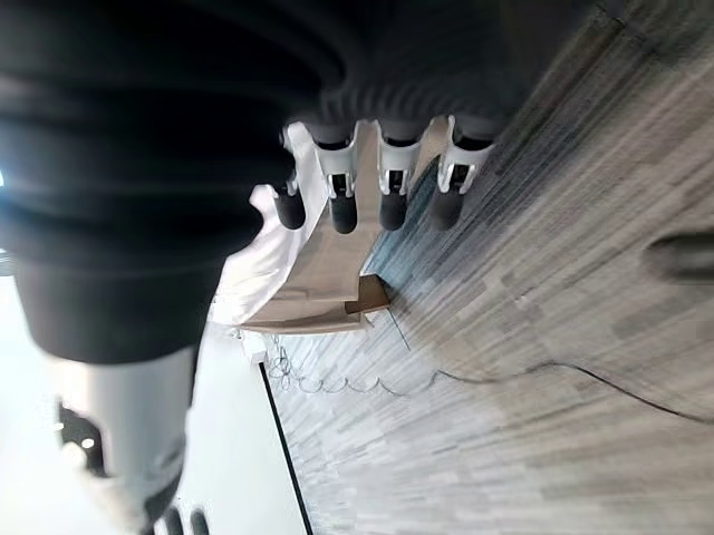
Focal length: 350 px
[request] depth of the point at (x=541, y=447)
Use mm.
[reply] 745 millimeters.
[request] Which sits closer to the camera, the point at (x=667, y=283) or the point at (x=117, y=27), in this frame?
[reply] The point at (x=117, y=27).
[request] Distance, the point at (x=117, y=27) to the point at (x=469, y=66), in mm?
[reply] 82 millimeters.
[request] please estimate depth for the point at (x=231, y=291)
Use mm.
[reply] 613 millimeters.
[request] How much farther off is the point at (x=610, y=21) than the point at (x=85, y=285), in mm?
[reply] 416 millimeters.
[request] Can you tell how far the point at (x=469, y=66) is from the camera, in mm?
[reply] 93 millimeters.
